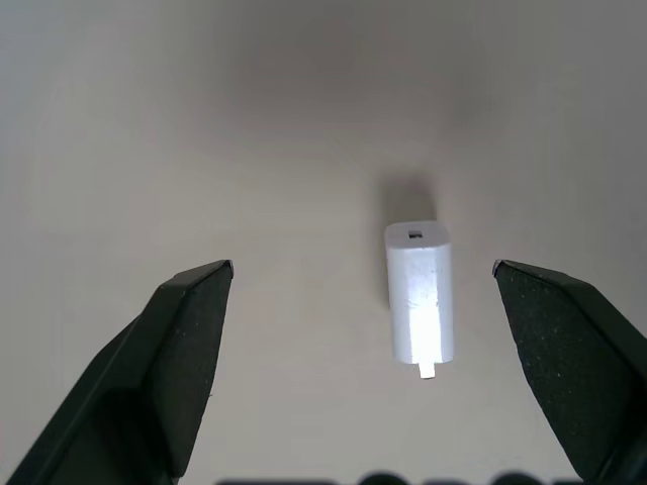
depth at the point at column 445, row 269 (cm): 14.0
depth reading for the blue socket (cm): not found
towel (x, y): not in this picture
